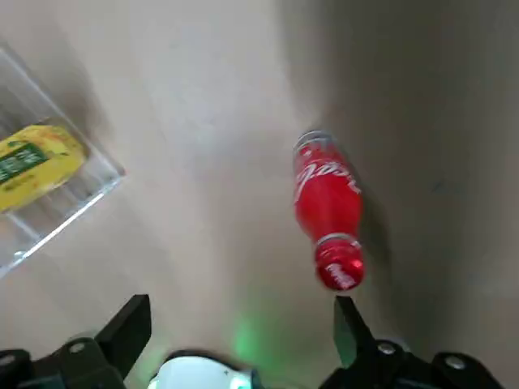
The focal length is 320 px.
fingertip offset to the cap at 339,265	0.052 m to the right, 0.011 m up, 0.022 m forward
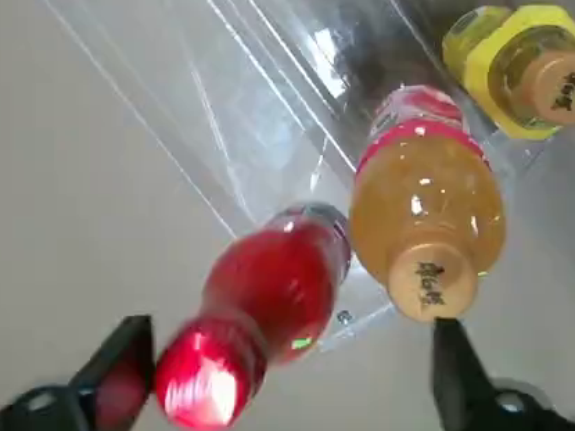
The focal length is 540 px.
fingertip offset to the slim red bottle at 272,284	0.009 m to the left, 0.008 m up, 0.018 m forward
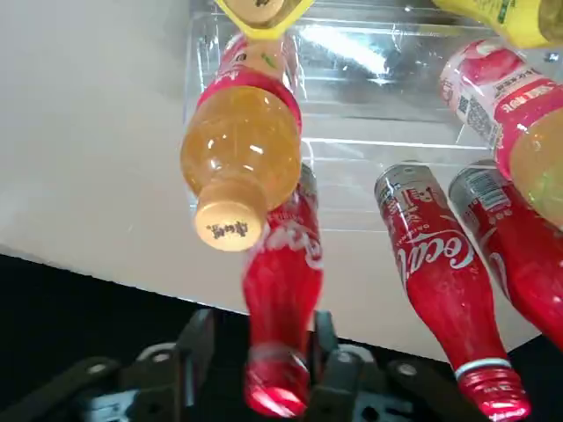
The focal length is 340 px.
fingertip offset to the slim red bottle at 282,281	0.008 m to the right, 0.020 m up, 0.005 m forward
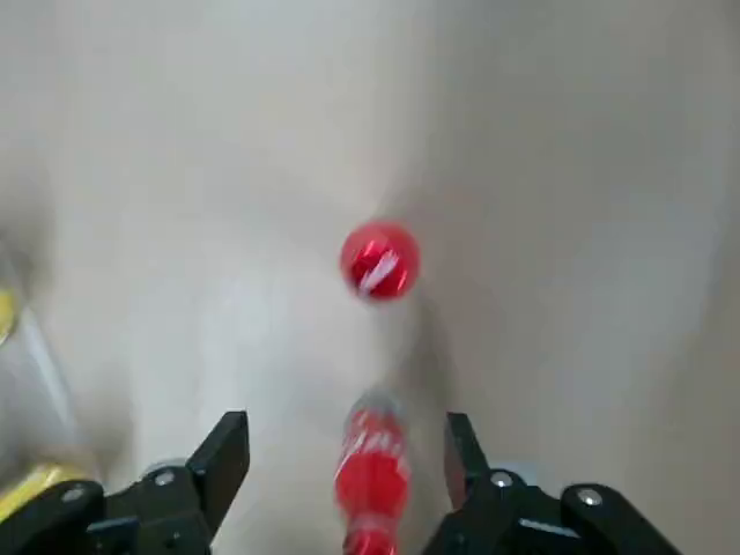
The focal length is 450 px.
fingertip offset to the slim red bottle at 371,480	0.006 m to the right, 0.079 m down, 0.099 m forward
